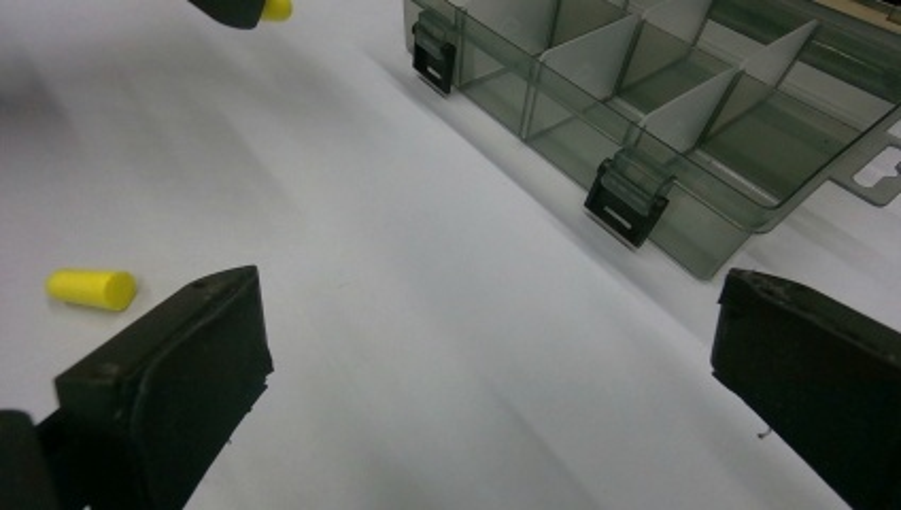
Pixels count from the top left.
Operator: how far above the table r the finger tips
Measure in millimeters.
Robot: 45 mm
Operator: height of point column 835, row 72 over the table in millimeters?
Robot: 27 mm
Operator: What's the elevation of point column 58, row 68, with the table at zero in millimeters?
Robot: 0 mm
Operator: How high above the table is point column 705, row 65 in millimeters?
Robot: 37 mm
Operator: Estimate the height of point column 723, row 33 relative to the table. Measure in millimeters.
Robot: 21 mm
